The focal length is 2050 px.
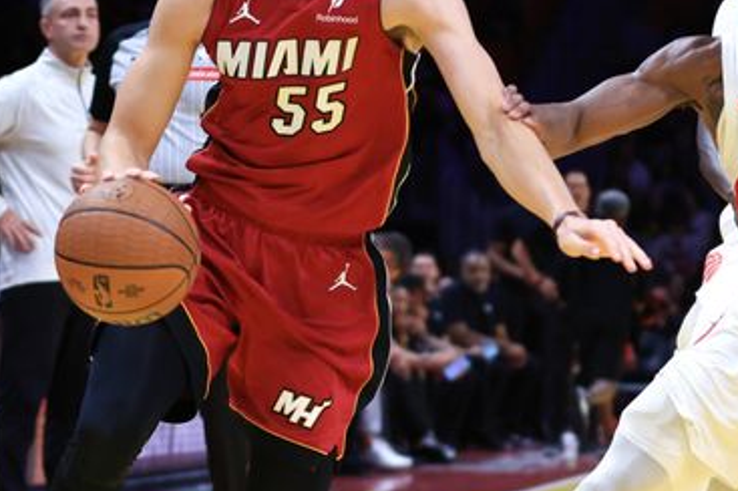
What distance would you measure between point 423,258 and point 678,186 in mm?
6151

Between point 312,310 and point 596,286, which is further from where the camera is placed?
point 596,286

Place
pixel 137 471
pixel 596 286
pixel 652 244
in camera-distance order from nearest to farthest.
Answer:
pixel 137 471
pixel 596 286
pixel 652 244

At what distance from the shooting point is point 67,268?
4.25 m

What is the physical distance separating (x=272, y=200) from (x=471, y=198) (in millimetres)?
14788

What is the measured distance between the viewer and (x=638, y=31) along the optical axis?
2357 cm

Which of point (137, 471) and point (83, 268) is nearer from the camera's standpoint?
point (83, 268)

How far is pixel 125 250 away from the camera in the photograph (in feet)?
13.7

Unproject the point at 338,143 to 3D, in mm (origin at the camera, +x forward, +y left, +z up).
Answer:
(4618, 68, 228)

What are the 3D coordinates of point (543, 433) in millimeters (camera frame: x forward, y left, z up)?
(16708, -1430, -1537)

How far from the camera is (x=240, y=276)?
4.62 metres

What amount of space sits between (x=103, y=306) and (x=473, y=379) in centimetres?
1151

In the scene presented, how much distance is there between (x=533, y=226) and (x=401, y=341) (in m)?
3.30

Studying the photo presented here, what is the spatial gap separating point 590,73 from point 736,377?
1841cm

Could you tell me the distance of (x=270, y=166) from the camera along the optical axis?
4650 mm

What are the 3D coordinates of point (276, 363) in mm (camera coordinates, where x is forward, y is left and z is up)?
(4647, 209, -266)

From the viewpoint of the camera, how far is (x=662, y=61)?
4.99m

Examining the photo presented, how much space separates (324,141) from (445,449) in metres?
10.1

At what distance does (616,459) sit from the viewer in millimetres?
4929

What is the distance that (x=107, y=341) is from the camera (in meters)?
4.57

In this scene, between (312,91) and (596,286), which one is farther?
(596,286)

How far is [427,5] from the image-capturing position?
452 centimetres

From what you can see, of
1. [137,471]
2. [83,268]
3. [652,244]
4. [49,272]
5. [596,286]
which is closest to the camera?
[83,268]
